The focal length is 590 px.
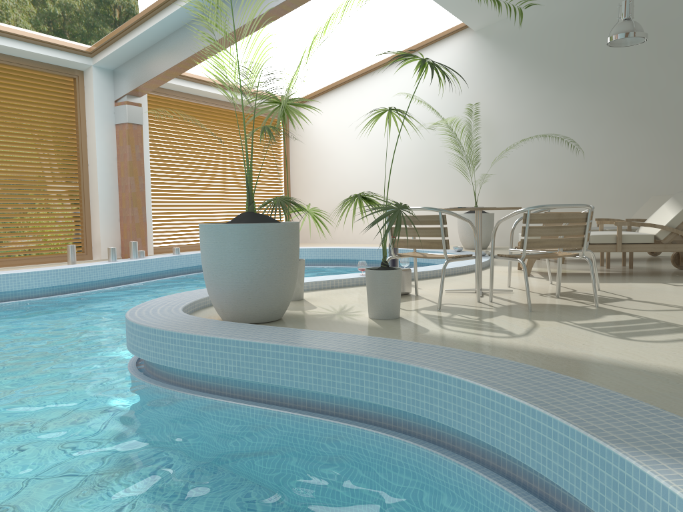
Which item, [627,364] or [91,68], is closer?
[627,364]

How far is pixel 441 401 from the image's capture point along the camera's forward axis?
90.5 inches

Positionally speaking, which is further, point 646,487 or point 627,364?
point 627,364

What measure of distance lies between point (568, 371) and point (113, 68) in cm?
906

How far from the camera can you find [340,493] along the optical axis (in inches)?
79.9

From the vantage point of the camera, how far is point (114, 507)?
1.96 meters

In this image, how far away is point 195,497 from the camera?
79.5 inches

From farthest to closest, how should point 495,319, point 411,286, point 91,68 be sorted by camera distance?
1. point 91,68
2. point 411,286
3. point 495,319

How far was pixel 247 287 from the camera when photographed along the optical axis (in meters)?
3.65

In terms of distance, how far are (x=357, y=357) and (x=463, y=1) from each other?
8.98m

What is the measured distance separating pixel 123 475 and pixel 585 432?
5.32 ft

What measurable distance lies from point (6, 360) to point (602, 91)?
9919mm

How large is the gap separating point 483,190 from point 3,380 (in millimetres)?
9542

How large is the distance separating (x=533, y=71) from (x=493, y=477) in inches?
400

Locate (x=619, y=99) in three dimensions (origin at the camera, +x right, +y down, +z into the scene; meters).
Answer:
(4.76, -2.68, 10.14)

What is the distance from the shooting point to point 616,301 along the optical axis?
14.5ft

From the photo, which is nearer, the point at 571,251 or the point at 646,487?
the point at 646,487

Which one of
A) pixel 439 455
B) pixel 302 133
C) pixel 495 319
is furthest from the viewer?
pixel 302 133

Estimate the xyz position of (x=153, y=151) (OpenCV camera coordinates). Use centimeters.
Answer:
(-345, -191, 1083)

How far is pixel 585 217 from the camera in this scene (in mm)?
4234

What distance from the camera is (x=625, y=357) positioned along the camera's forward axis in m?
2.79

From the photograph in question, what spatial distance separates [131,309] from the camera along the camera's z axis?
12.9 feet

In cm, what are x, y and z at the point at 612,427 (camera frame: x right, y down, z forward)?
(77, 49, 168)
